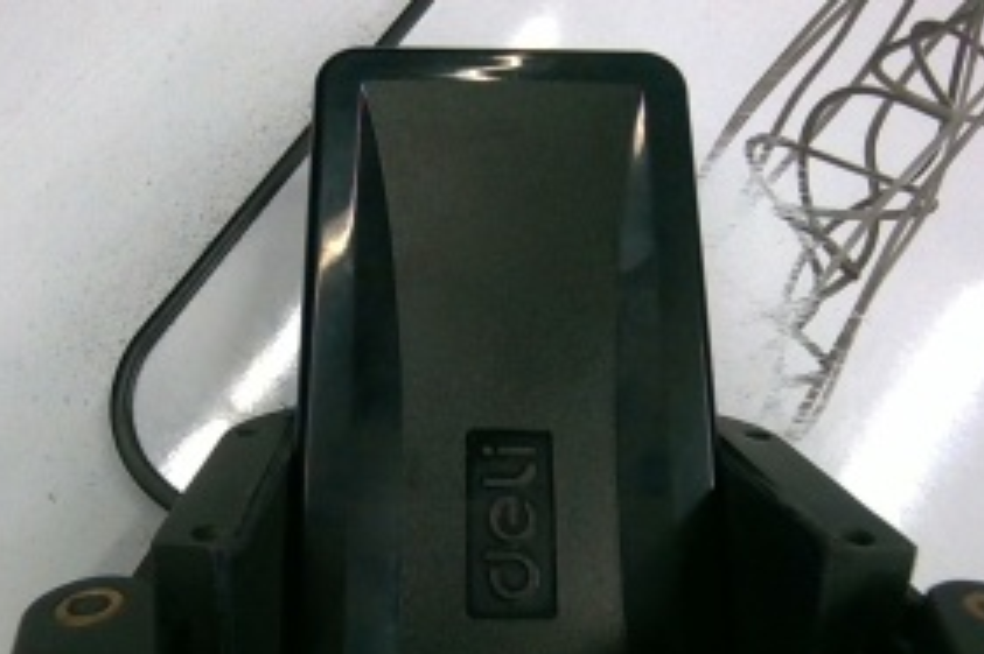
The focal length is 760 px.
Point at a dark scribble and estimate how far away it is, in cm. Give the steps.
Location: (845, 187)
Endpoints: (751, 93), (931, 215)
Size in pixels = sqrt((931 - 751)**2 + (215 - 93)**2) = 217 px
Real size ~ 3.6 cm
Depth = focal length * real size / size in pixels = 760 * 3.6 / 217 = 12.6 cm
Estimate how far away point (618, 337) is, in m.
0.08
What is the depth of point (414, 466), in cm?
7.8
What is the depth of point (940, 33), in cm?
13.3
